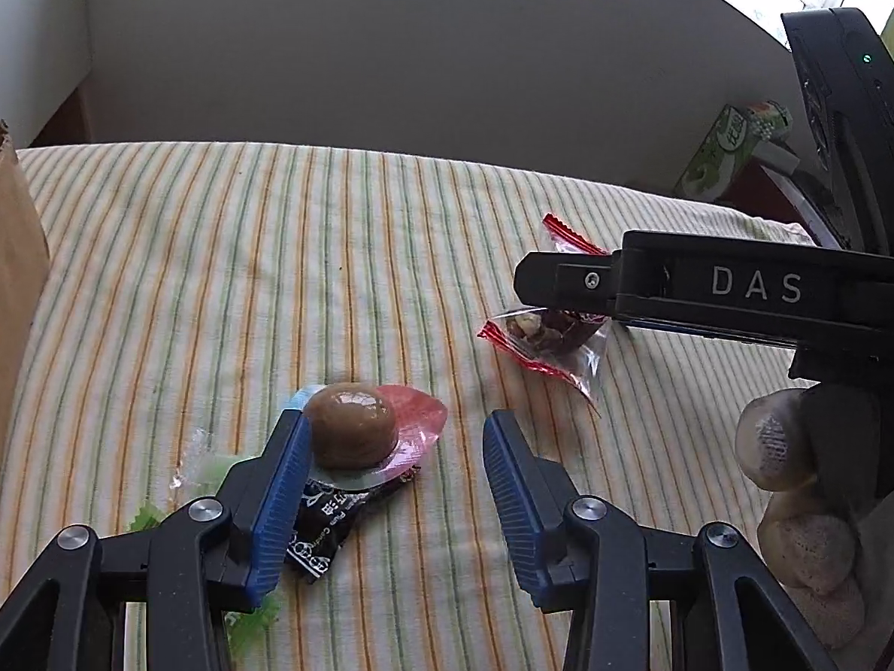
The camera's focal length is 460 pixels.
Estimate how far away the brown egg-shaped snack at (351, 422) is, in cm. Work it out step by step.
Actual size ≈ 2.5 cm
Endpoints: (343, 383), (362, 469)
Size in pixels = sqrt((362 - 343)^2 + (469 - 383)^2) = 88 px
Distance = focal length * actual size / size in pixels = 460 * 2.5 / 88 = 13.1 cm
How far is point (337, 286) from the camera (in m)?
0.18
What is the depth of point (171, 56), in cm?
51.8
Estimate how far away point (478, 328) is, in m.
0.18
